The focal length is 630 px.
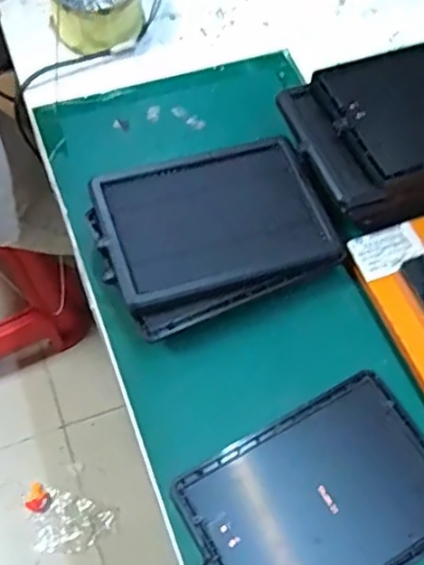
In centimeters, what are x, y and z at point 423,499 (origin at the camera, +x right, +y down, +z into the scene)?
(13.7, 14.0, 40.4)

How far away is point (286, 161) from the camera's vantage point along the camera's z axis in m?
0.505

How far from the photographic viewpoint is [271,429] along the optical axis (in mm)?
425

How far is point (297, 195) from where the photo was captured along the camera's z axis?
1.604 ft

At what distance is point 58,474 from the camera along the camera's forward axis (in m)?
1.142

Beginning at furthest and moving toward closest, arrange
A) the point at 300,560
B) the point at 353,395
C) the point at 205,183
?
the point at 205,183, the point at 353,395, the point at 300,560

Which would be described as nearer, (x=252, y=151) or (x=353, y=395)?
(x=353, y=395)

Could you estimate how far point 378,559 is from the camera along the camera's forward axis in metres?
0.388

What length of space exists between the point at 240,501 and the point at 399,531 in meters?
0.102

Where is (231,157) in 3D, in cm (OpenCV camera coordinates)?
(1.6, -9.8, 50.6)

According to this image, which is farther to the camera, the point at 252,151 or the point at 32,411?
the point at 32,411

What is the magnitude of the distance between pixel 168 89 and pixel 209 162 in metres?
0.120

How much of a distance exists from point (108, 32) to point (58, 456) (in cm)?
81.7

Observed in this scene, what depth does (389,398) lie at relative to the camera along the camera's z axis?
1.429 feet

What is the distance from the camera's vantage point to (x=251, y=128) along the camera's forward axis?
1.895ft

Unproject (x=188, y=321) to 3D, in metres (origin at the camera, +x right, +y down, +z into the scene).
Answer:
(-0.016, 0.027, 0.442)

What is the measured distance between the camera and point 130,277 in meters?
0.442

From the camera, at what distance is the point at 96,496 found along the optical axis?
112.6 cm

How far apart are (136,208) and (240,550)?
24.9 cm

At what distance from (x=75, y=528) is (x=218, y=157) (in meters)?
0.825

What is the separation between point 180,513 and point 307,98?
0.320 metres

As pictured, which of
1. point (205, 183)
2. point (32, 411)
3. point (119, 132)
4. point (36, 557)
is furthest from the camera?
point (32, 411)

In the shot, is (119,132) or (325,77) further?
(119,132)
